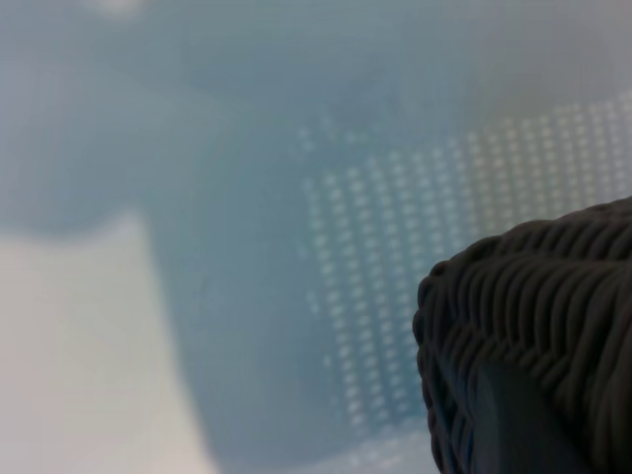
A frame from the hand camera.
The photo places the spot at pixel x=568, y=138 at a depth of 0.125 metres.
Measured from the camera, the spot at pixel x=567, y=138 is 0.125 metres away.
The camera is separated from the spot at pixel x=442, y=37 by 0.108 metres.
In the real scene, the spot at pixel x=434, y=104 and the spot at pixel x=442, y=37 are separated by 0.014 metres, point to point.
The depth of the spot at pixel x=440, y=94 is 0.109 metres.
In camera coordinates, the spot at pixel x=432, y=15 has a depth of 0.107 metres.
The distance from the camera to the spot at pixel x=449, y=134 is 0.111 metres.
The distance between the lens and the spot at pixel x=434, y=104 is 0.108 metres.
